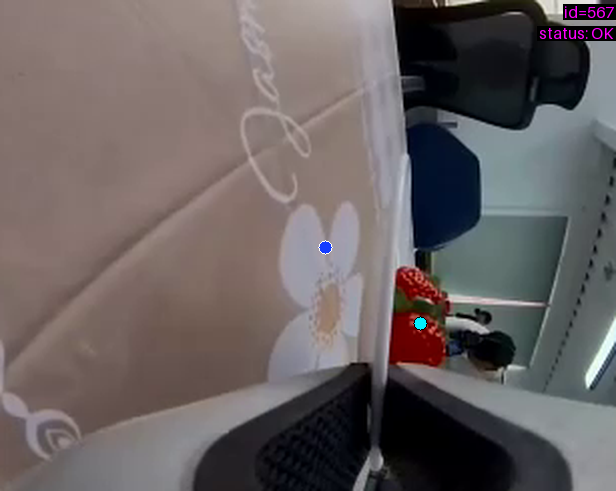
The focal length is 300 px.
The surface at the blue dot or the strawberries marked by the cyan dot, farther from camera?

The surface at the blue dot.

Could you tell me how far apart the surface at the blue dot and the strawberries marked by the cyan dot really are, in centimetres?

Approximately 9.7cm.

